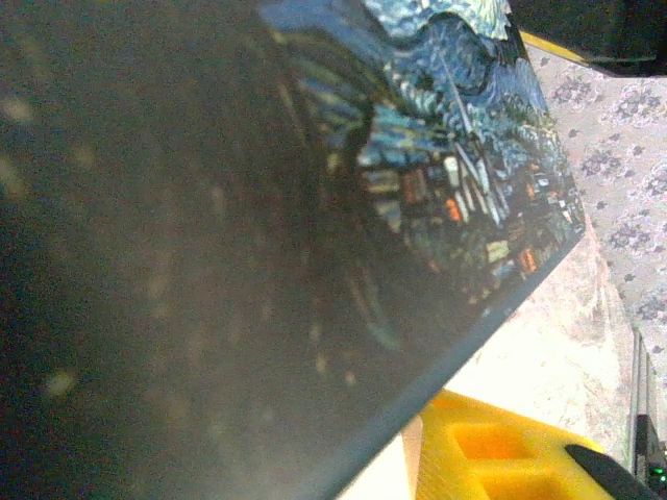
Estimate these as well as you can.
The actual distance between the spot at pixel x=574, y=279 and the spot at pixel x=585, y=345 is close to 0.071 m.
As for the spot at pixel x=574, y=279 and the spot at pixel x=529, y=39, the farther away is the spot at pixel x=574, y=279.
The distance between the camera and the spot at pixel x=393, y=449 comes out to 0.139 m.
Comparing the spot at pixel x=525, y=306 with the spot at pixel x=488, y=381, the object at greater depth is the spot at pixel x=525, y=306.
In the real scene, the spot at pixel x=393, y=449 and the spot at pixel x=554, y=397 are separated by 0.181 m, point to point.
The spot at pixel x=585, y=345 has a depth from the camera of 0.360 m.
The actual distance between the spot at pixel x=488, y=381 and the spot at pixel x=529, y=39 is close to 0.155 m.
